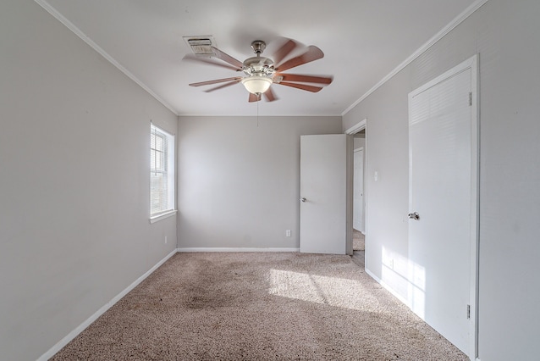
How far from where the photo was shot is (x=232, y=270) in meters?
3.67

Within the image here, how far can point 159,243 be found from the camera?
388 centimetres

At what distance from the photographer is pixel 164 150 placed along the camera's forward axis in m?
4.37

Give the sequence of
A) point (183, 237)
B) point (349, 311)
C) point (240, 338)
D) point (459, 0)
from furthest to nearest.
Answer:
point (183, 237) > point (349, 311) > point (240, 338) > point (459, 0)

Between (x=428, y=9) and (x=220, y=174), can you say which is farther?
(x=220, y=174)

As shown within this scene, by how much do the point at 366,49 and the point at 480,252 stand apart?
1.86m

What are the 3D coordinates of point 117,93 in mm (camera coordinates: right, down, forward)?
(-1576, -895, 2727)

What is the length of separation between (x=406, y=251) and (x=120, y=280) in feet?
9.71

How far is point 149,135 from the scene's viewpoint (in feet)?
11.6

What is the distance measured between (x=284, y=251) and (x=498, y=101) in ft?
12.1

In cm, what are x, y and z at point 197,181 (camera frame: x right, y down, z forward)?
(-128, 2, 468)

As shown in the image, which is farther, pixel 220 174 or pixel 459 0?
pixel 220 174

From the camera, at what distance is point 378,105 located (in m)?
3.24

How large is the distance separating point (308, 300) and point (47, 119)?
8.99ft

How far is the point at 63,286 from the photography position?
1.99m

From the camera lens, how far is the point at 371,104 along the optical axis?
11.3 ft

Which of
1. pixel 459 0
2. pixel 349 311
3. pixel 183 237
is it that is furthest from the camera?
pixel 183 237

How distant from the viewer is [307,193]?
14.9 feet

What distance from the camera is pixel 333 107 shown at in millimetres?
4283

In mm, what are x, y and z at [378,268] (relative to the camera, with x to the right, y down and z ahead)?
(1346, 1083, 3273)

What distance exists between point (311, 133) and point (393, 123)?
1.95 m

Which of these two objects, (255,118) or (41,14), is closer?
(41,14)

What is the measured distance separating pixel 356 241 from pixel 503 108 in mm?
4159
